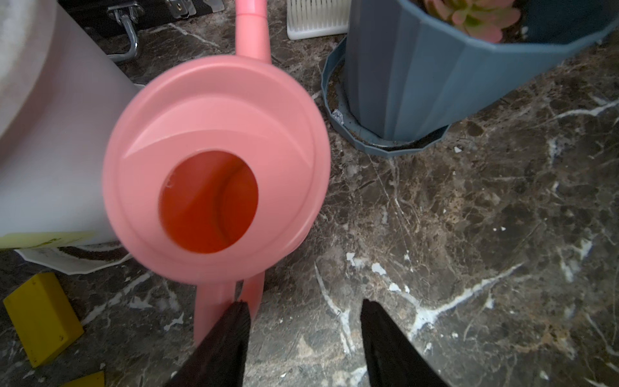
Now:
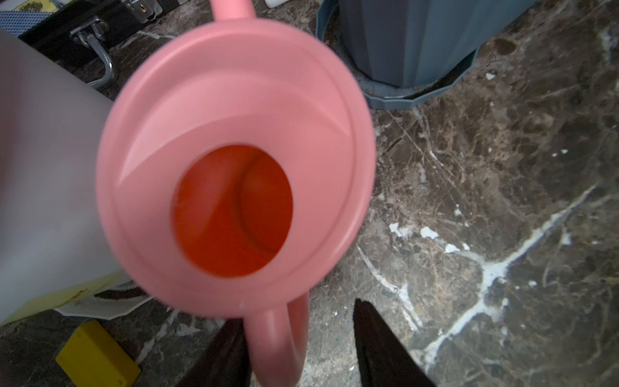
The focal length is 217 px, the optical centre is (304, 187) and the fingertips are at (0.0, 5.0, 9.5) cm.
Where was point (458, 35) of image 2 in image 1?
[428, 109]
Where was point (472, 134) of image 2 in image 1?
[433, 194]
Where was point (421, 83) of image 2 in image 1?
[399, 140]
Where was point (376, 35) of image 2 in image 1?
[365, 92]
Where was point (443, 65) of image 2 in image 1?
[417, 130]
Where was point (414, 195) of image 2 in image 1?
[373, 233]
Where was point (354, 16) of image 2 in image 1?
[351, 72]
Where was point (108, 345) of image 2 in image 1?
[59, 299]
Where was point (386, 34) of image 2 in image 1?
[372, 94]
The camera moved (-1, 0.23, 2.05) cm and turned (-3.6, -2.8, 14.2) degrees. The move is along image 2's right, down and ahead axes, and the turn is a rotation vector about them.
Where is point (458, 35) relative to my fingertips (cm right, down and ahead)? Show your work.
Same point in image 1: (428, 109)
Lens distortion: small
With the camera's turn undone = (428, 109) rotated by (3.6, 2.8, -14.2) degrees = (420, 59)
Shift in x = 420 - 458 = -38 px
Pixels from centre = 420 - 304 = 116 px
Depth = (focal length · move right - pixels from centre · move ahead) / shift = (217 · (-1) - 116 · 2.05) / (-38) = (-217 - 237.8) / (-38) = -454.8 / (-38) = 12.0 cm
Right of the camera ≈ 8.6 cm
Down from the camera ≈ -7.9 cm
Offset = (right, down, depth) - fingertips = (8.6, -7.9, 12.0) - (0.0, 5.0, 9.5) = (8.6, -12.9, 2.5) cm
If I closed now, would that point be between the fingertips? no
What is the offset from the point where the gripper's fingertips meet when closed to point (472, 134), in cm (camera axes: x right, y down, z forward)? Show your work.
Same point in image 1: (433, 194)
Lens distortion: small
With the camera's turn undone = (433, 194) rotated by (3.6, 2.8, -14.2) degrees = (444, 146)
Shift in x = 444 - 472 = -28 px
Pixels from centre = 444 - 304 = 140 px
Depth = (focal length · move right - pixels from centre · move ahead) / shift = (217 · (-1) - 140 · 2.05) / (-28) = (-217 - 287) / (-28) = -504 / (-28) = 18.0 cm
Right of the camera ≈ 14.0 cm
Down from the camera ≈ -4.1 cm
Offset = (right, down, depth) - fingertips = (14.0, -4.1, 18.0) - (0.0, 5.0, 9.5) = (14.0, -9.1, 8.5) cm
If I closed now, would that point be between the fingertips? no
